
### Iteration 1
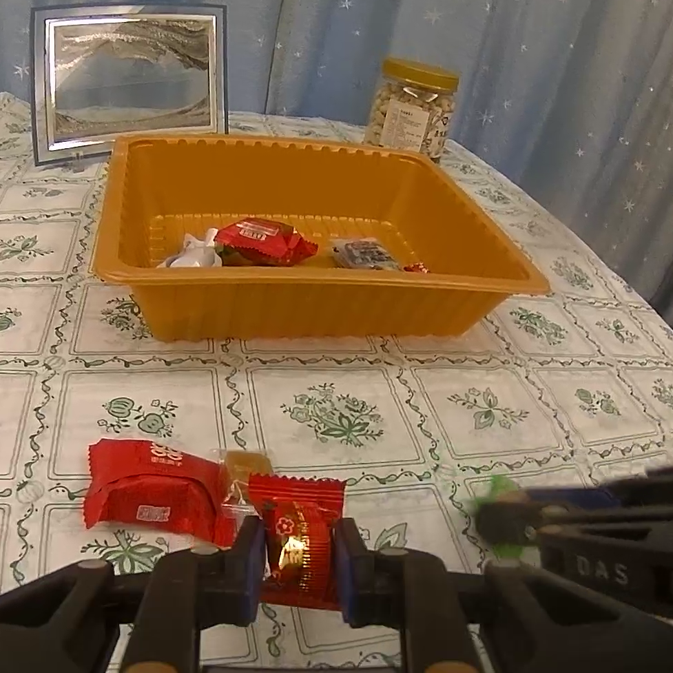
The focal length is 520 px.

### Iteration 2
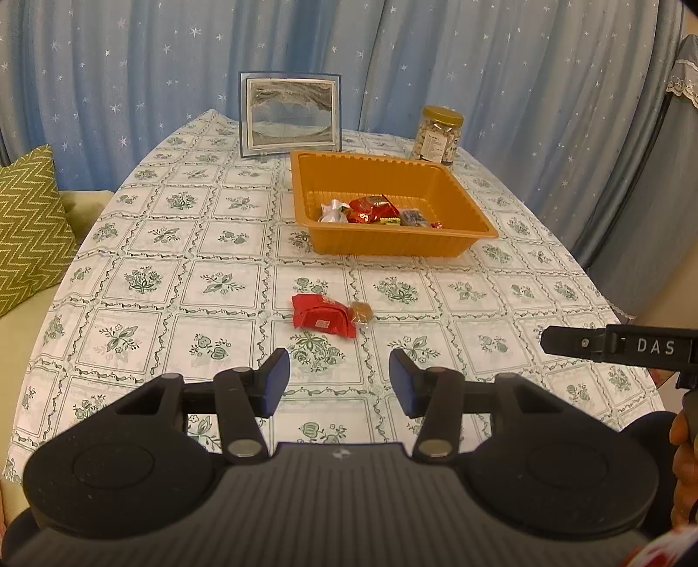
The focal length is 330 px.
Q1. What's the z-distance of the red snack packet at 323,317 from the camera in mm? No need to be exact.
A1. I'd estimate 309mm.

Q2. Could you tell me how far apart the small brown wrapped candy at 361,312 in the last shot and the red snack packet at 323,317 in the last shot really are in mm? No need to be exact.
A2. Roughly 42mm.

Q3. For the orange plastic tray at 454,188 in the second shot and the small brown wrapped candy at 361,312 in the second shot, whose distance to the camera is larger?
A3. The orange plastic tray sits farther back.

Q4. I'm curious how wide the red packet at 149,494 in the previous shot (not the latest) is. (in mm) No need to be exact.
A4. It's about 34mm across.

